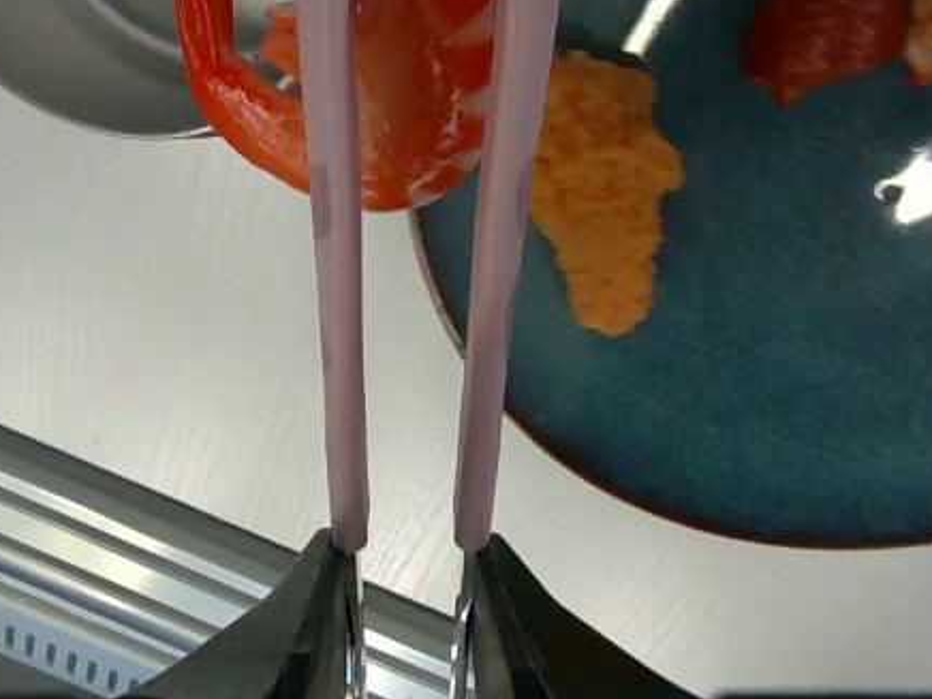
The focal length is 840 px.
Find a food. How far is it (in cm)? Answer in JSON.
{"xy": [606, 161], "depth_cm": 16.8}
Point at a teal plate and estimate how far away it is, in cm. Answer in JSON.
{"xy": [856, 368], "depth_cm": 22.5}
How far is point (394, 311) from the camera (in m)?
0.26
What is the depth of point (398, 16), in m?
0.10
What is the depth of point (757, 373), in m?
0.23
